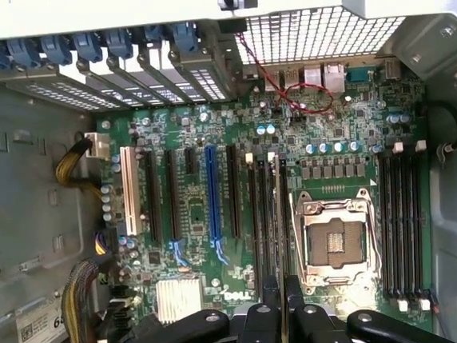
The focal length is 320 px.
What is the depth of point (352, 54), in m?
0.255
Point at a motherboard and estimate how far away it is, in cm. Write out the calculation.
Location: (226, 195)
Opposite edges: (102, 207), (428, 198)
Apparent size = sqrt((428 - 102)^2 + (207 - 198)^2) = 326 px
True size: about 31.6 cm
Distance from the camera = focal length * true size / apparent size = 320 * 31.6 / 326 = 31.0 cm
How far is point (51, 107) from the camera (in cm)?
26.2
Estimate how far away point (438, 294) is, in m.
0.293
